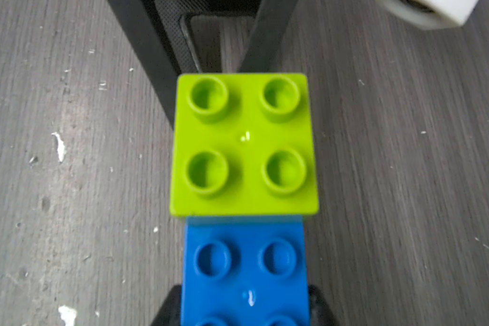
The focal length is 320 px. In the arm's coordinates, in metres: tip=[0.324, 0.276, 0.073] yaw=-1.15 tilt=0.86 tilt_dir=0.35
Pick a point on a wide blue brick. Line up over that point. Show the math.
Wide blue brick: pixel (246, 300)
Going straight down, the gripper lands at: (257, 301)
Offset right in the image ≈ -0.005 m
Offset up in the image ≈ 0.002 m
Image right, in the arm's axes = (cos(yaw), sin(yaw)) = (cos(-1.15), sin(-1.15)) = (0.408, -0.913)
Image up, in the arm's axes = (-sin(yaw), cos(yaw)) = (0.913, 0.408)
Move = offset right × image right + offset up × image up = -0.005 × (0.408, -0.913) + 0.002 × (0.913, 0.408) = (0.000, 0.005) m
Target = tip + move = (0.324, 0.276) + (0.000, 0.005) = (0.324, 0.281) m
Length of the move = √(0.000² + 0.005²) = 0.005 m
Lined up before moving (within 0.02 m)? 0.005 < 0.02, so yes
